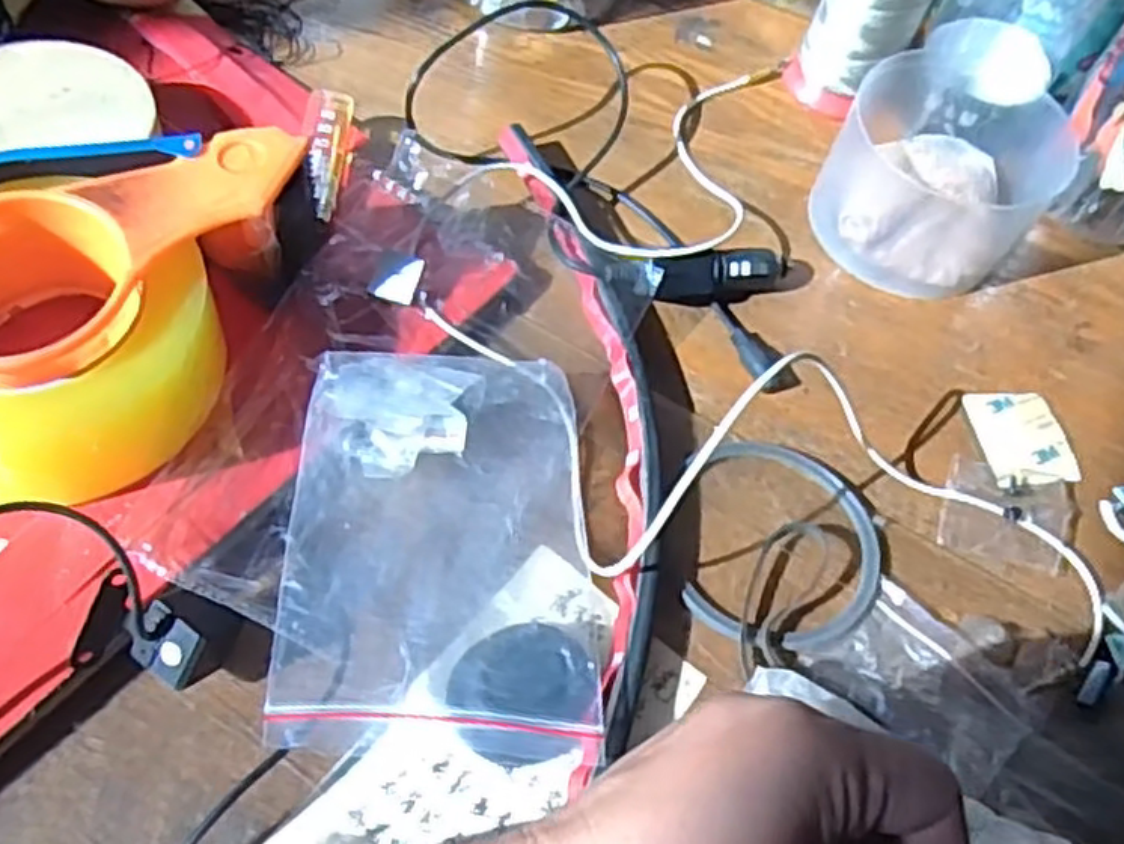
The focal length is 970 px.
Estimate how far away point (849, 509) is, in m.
0.373
